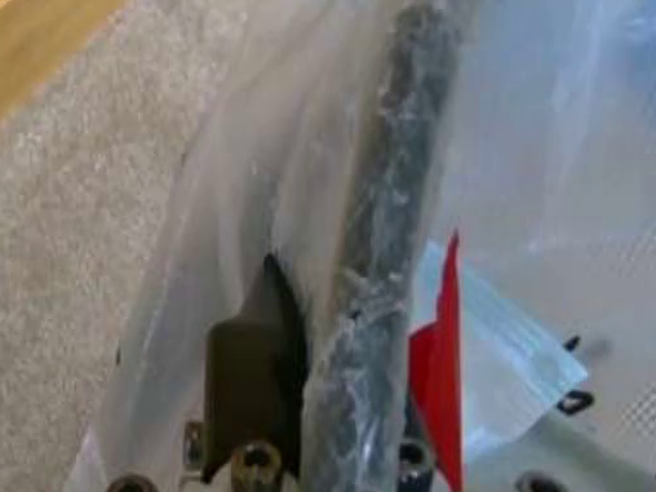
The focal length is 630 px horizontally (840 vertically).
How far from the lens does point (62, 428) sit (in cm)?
41.0

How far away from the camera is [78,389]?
0.43 metres

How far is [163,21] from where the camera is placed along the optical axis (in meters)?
0.64

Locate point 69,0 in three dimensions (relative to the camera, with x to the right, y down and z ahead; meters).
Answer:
(-0.215, -0.153, 0.506)

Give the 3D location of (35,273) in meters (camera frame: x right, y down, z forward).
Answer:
(-0.224, 0.015, 0.454)

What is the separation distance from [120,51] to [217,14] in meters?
0.12

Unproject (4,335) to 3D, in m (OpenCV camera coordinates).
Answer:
(-0.231, 0.047, 0.418)

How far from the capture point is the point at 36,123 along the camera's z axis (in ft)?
1.68

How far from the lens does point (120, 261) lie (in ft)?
1.64

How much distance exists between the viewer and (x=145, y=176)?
0.56m

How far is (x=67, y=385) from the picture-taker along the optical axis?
42.7 centimetres

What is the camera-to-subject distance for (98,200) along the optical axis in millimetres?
515

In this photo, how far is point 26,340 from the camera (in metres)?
0.43
